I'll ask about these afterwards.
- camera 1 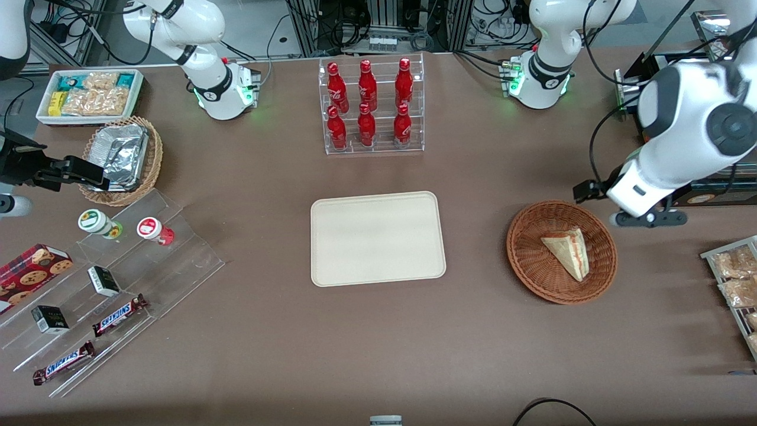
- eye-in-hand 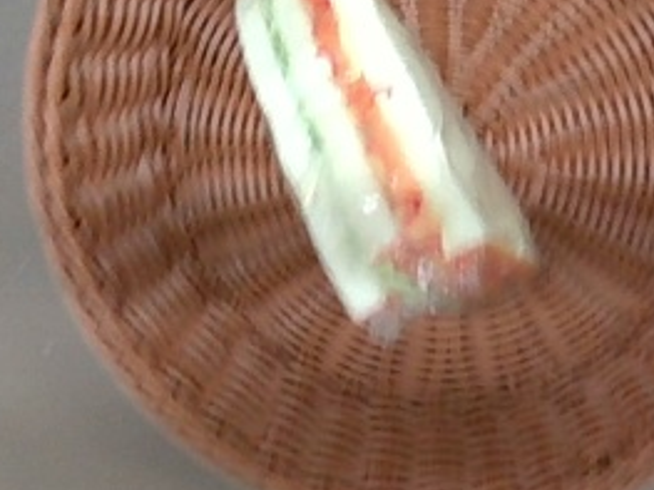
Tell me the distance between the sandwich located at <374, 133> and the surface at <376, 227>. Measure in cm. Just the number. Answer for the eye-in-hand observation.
3.2
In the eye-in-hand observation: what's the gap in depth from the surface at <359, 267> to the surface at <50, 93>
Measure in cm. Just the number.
7.9
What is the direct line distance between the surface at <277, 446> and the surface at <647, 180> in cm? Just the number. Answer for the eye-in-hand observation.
18.1
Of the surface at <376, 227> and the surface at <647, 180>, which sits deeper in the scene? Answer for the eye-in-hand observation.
surface at <647, 180>
